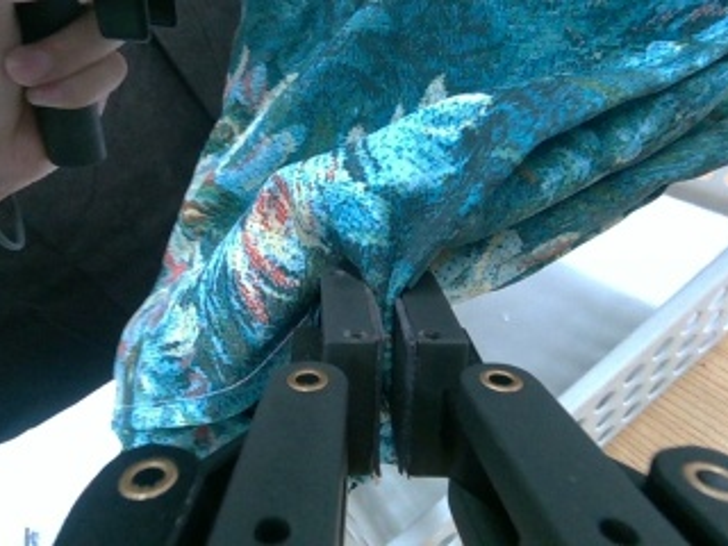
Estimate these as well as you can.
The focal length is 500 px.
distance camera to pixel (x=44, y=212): 797mm
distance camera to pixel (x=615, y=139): 103mm
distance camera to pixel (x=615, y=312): 237mm
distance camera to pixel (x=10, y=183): 213mm
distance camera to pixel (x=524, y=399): 68mm
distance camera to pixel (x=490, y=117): 94mm
